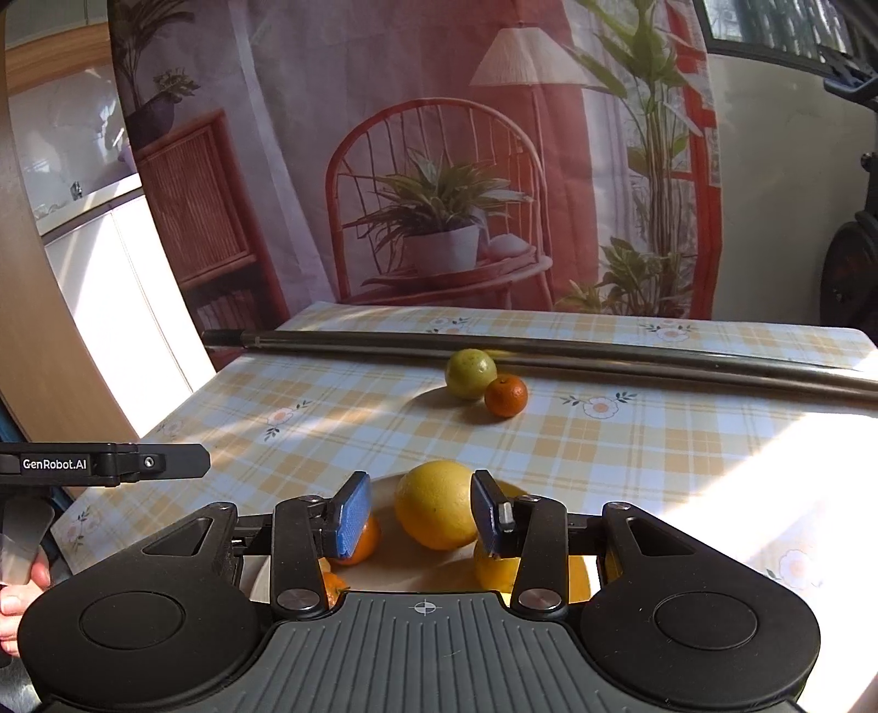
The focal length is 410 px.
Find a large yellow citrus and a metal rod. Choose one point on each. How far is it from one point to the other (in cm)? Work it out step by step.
Large yellow citrus: pixel (431, 503), depth ~ 22.4 cm
Metal rod: pixel (592, 357), depth ~ 36.2 cm
Offset in the image plane ~ 18.1 cm
Depth offset = 36.2 - 22.4 = 13.8 cm
Distance = sqrt(offset in the image plane**2 + depth offset**2) = sqrt(18.1**2 + 13.8**2) = 22.8 cm
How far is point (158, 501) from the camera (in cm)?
34.2
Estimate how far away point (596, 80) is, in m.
0.58
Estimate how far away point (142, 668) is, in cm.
3.4
